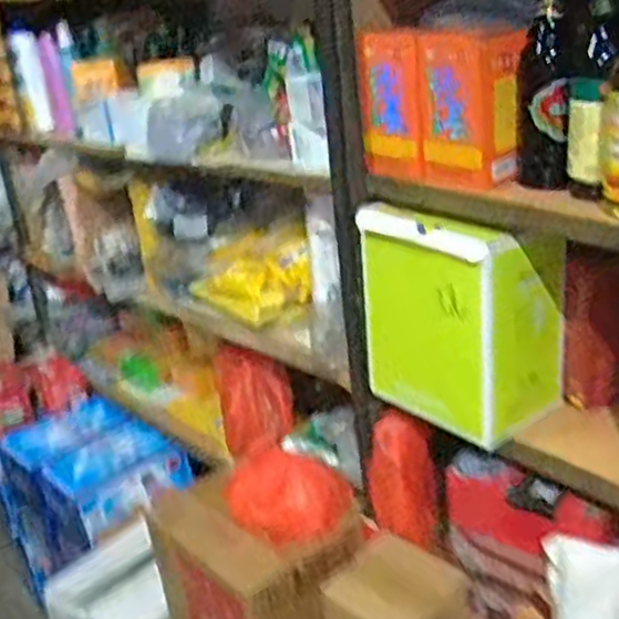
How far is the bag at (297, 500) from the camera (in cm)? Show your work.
Edge pixels: (225, 494), (353, 494)
Real span: about 19.5 cm
Span in pixels = 353 - 225 = 128 px
Focal length: about 780 px
Distance = focal length * real span / span in pixels = 780 * 19.5 / 128 = 118.8 cm
